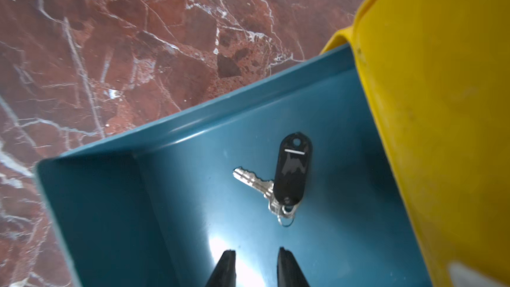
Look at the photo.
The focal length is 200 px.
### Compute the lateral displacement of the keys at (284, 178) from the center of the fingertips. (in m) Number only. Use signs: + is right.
+0.020

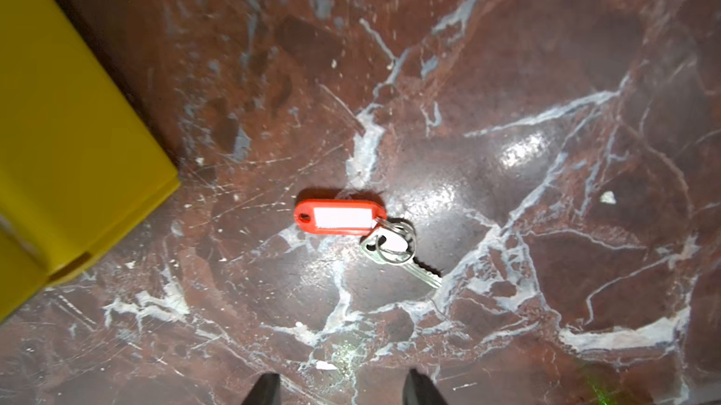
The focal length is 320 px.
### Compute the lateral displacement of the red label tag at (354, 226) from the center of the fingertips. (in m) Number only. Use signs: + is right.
+0.006

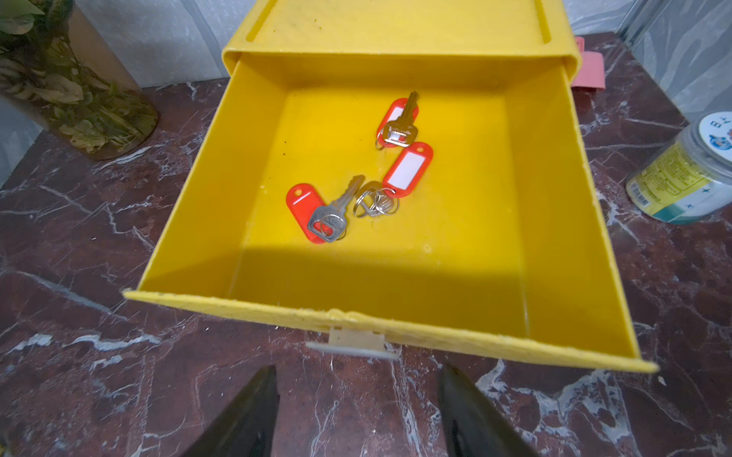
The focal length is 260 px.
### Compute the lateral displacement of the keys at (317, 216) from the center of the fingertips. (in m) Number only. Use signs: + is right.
-0.029

